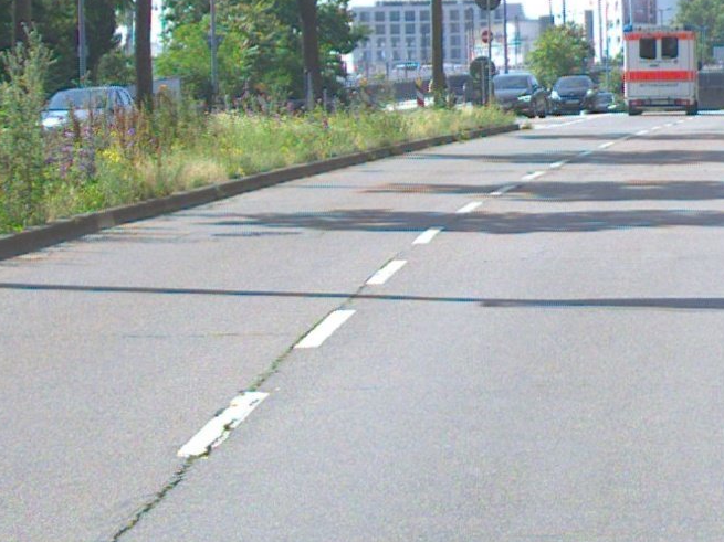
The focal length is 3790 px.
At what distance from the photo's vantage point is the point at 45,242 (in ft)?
104

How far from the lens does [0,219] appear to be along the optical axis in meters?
31.6

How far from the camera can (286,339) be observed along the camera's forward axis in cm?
2165

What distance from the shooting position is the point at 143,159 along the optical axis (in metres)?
38.9

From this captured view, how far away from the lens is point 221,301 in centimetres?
2508

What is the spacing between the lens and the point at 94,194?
118 feet

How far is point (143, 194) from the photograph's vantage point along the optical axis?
126 ft
